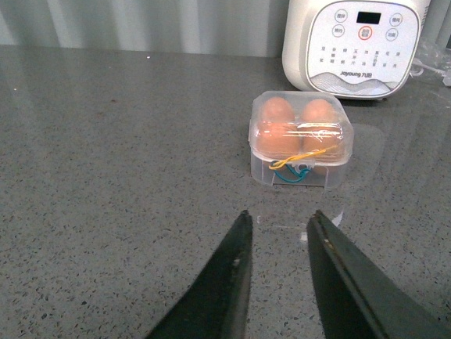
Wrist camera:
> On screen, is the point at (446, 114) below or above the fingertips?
above
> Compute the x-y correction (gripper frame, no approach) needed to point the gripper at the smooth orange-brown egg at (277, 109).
2.0 cm to the right and 5.3 cm down
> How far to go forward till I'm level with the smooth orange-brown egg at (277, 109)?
roughly 23.2 cm
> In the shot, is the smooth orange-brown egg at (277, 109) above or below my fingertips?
above
